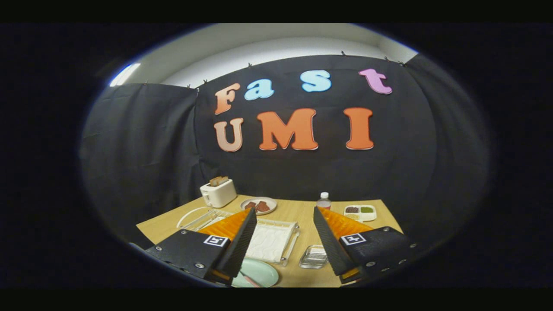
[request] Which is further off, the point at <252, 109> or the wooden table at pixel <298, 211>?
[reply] point at <252, 109>
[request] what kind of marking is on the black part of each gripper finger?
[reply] Each one has a square black-and-white fiducial-style tag.
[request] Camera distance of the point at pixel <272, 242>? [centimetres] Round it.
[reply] 43
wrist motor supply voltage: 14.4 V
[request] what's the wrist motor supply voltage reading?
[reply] The wrist motor supply reads 14.4 V.
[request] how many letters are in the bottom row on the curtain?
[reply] There are three letters in the bottom row.
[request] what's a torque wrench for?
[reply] It tightens a bolt or nut to a specific torque.
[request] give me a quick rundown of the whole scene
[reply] Fisheye view of a wooden table with a white toaster, a plate of dark food, a small bottle and a few dishes and trays on it. Behind it hangs a black curtain with big colorful letters. The gripper reaches in from the bottom of the frame.
